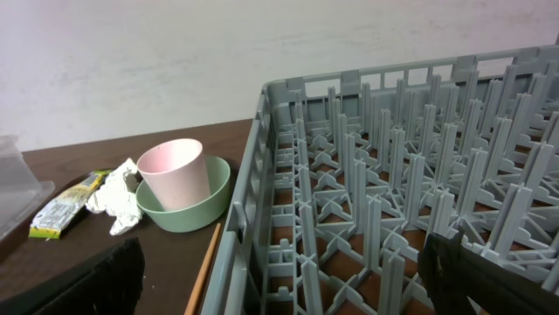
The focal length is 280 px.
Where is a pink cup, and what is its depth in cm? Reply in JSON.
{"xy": [183, 174], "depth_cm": 30.5}
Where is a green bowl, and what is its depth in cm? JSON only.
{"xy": [189, 219], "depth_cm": 31.8}
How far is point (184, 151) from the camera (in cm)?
35.0
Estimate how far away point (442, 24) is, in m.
0.530
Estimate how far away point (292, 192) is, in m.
0.373
